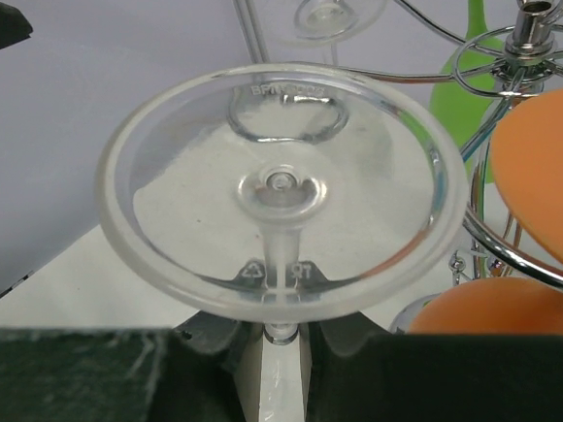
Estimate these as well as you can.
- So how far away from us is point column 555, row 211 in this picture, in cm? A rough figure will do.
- Roughly 8 centimeters from the viewpoint.
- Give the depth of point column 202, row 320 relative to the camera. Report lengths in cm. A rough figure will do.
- I'd say 9 centimeters.
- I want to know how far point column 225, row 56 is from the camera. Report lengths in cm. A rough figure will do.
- That's 83 centimeters.
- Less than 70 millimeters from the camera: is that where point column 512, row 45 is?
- no
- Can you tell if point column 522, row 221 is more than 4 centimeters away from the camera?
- yes
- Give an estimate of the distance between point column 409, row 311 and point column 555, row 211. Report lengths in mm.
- Looks like 371 millimeters.
